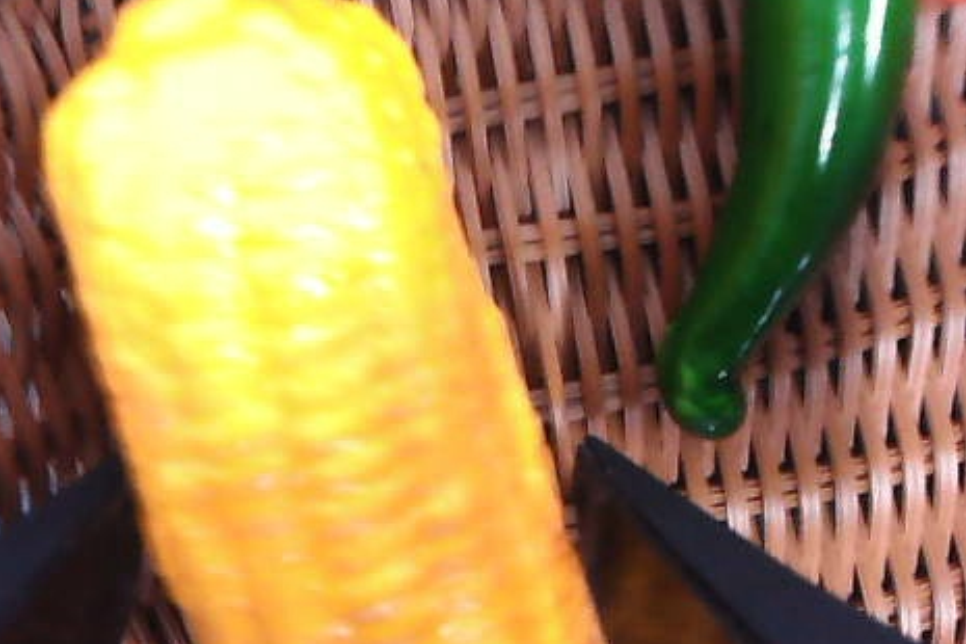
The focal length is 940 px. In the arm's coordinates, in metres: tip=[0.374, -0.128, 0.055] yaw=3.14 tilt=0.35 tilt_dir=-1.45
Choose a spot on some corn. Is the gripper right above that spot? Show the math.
Corn: at (308, 428)
Spot straight below the gripper: (372, 468)
Gap right in the picture ~ -0.005 m
Gap up in the picture ~ 0.011 m
Picture right, in the arm's axes = (cos(yaw), sin(yaw)) = (cos(3.14), sin(3.14)) = (-1.000, 0.002)
Picture up, in the arm's axes = (-sin(yaw), cos(yaw)) = (-0.002, -1.000)
Move = gap right * picture right + gap up * picture up = -0.005 * (-1.000, 0.002) + 0.011 * (-0.002, -1.000) = (0.005, -0.011) m
New position = tip + move = (0.374, -0.128) + (0.005, -0.011) = (0.379, -0.139) m
Length of the move = sqrt(0.005**2 + (-0.011)**2) = 0.012 m
Lined up (within 0.02 m)? 0.012 < 0.02, so yes
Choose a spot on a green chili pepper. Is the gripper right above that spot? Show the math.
Green chili pepper: at (798, 75)
Spot straight below the gripper: (372, 468)
Gap right in the picture ~ 0.054 m
Gap up in the picture ~ 0.050 m
Picture right, in the arm's axes = (cos(yaw), sin(yaw)) = (cos(3.14), sin(3.14)) = (-1.000, 0.002)
Picture up, in the arm's axes = (-sin(yaw), cos(yaw)) = (-0.002, -1.000)
Move = gap right * picture right + gap up * picture up = 0.054 * (-1.000, 0.002) + 0.050 * (-0.002, -1.000) = (-0.054, -0.050) m
New position = tip + move = (0.374, -0.128) + (-0.054, -0.050) = (0.320, -0.178) m
Length of the move = sqrt((-0.054)**2 + (-0.050)**2) = 0.074 m
Lined up (within 0.02 m)? 0.074 >= 0.02, so no
